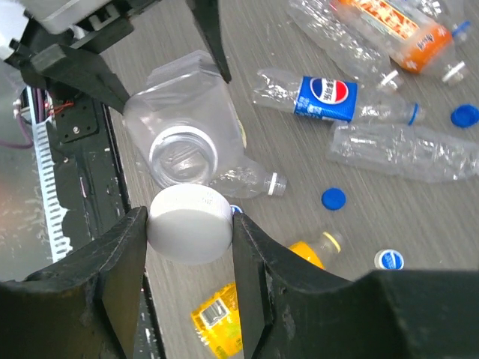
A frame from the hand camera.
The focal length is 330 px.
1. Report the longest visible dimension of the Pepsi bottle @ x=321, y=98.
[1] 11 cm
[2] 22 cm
2
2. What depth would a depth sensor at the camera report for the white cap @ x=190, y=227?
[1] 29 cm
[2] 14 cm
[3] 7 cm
2
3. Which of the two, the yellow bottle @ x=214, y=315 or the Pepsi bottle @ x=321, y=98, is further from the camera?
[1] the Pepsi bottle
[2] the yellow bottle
1
